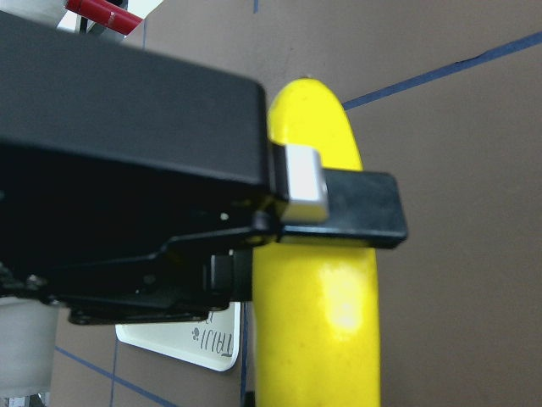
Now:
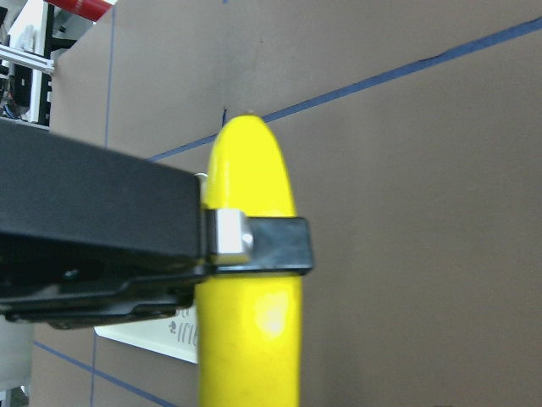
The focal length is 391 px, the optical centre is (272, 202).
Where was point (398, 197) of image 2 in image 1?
[434, 200]
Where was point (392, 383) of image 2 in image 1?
[427, 395]
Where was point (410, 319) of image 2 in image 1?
[447, 327]
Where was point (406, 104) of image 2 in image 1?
[443, 106]
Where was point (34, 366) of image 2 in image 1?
[54, 372]
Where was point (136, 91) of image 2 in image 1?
hidden
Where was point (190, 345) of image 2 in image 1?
[212, 352]
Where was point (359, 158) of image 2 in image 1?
[392, 161]
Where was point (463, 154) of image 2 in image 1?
[504, 156]
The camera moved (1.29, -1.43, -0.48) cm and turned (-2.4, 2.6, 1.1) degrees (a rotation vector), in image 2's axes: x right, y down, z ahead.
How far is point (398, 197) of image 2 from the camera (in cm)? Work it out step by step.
In image 1: (434, 200)
Lens distortion: small
Without the rotation = (434, 200) rotated by (2.4, -2.6, -1.1) degrees = (414, 181)
Shift in x = 414 - 398 = 16 px
Pixels from centre = 414 - 272 = 142 px
Depth = (focal length · move right - pixels from centre · move ahead) / shift = (391 · 1.29 - 142 · (-0.48)) / 16 = (504.39 - (-68.16)) / 16 = 572.55 / 16 = 35.8 cm
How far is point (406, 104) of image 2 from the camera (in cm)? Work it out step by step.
In image 1: (443, 106)
Lens distortion: small
Without the rotation = (443, 106) rotated by (2.4, -2.6, -1.1) degrees = (422, 87)
Shift in y = 87 - 104 = -17 px
Pixels from centre = 87 - 202 = -115 px
Depth = (focal length · move down - pixels from centre · move ahead) / shift = (391 · (-1.43) - (-115) · (-0.48)) / (-17) = (-559.13 - 55.2) / (-17) = -614.33 / (-17) = 36.1 cm
